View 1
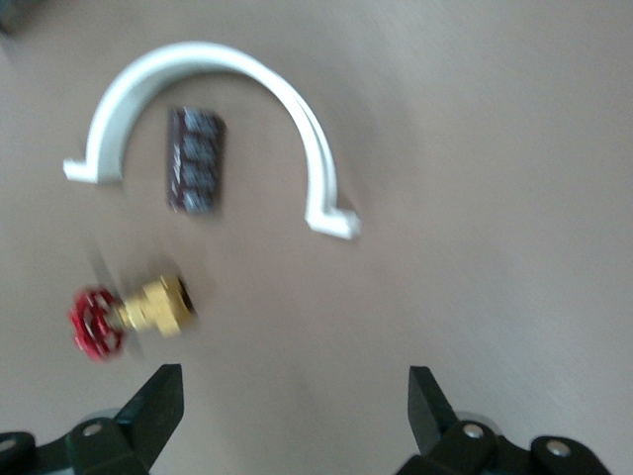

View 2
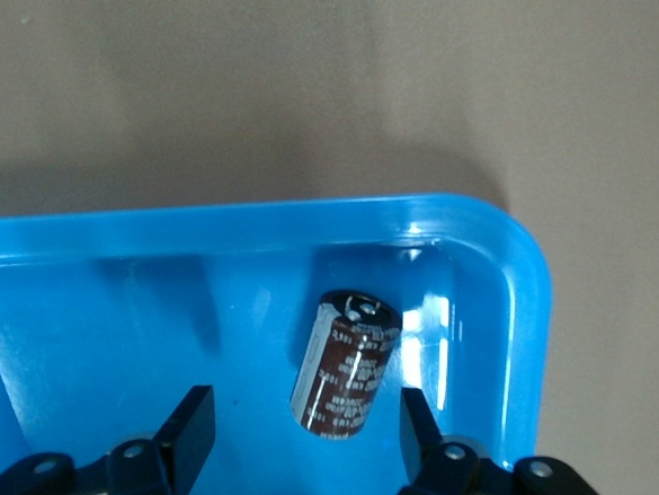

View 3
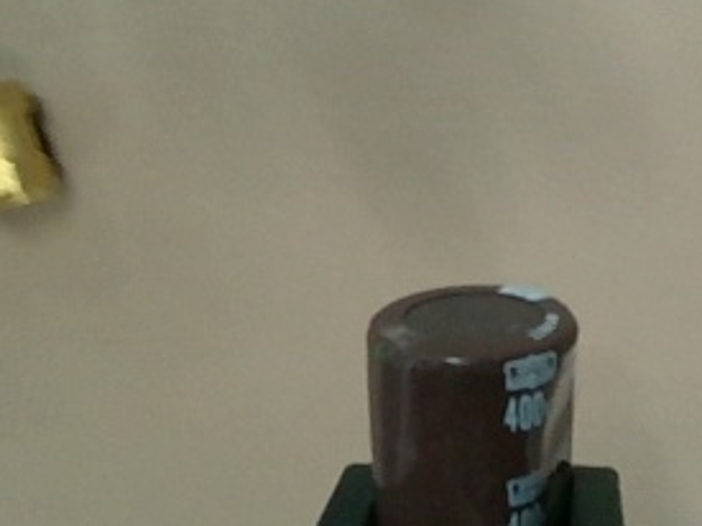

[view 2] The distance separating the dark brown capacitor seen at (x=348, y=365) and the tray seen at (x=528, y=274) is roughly 6 cm.
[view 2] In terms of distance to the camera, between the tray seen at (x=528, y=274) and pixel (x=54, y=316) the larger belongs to pixel (x=54, y=316).
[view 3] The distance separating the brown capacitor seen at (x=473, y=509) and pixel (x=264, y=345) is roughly 19 cm.
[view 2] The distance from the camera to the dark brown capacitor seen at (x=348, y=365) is 14 cm.
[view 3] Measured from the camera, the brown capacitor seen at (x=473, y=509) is 13 cm away.
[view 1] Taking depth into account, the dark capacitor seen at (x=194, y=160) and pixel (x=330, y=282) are 12 cm apart.
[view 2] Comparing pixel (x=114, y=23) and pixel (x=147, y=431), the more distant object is pixel (x=147, y=431).
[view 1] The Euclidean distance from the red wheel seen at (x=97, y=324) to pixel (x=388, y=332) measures 20 cm.
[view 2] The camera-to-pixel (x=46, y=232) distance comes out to 13 cm.
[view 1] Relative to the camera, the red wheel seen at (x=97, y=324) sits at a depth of 27 cm.
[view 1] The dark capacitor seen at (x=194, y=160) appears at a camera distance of 23 cm.
